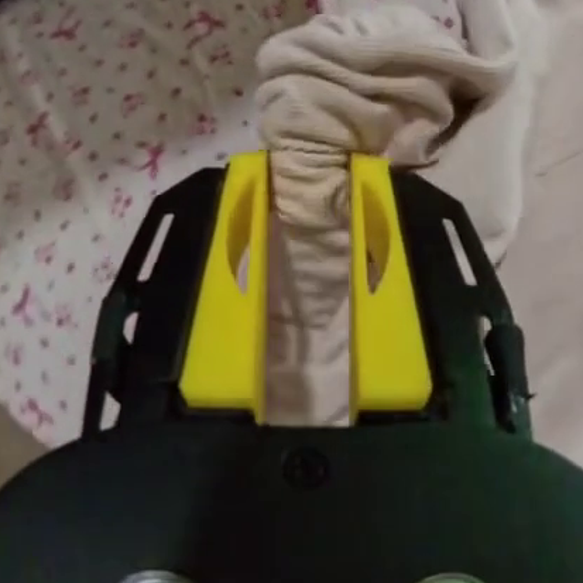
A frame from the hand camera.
> the depth at the spot at pixel [58, 103] (inches)? Tell me briefly.
10.3 inches from the camera.
> What's the range from the camera to the spot at pixel [76, 350] (inches)? Tell me briefly.
Depth: 11.2 inches.
> The spot at pixel [247, 43]: less than 4 inches from camera? (Y/N)
N.
> Give the depth of the spot at pixel [184, 83] relative to the camera. [inches] Tell me briefly.
The depth is 10.2 inches.
> Is the spot at pixel [9, 321] at less than 6.6 inches from the camera? (Y/N)
N.
> Taking depth into account, what's the distance between the spot at pixel [9, 321] and the spot at pixel [58, 103] (inches)? Tell me briefly.
Around 7.1 inches, point to point.
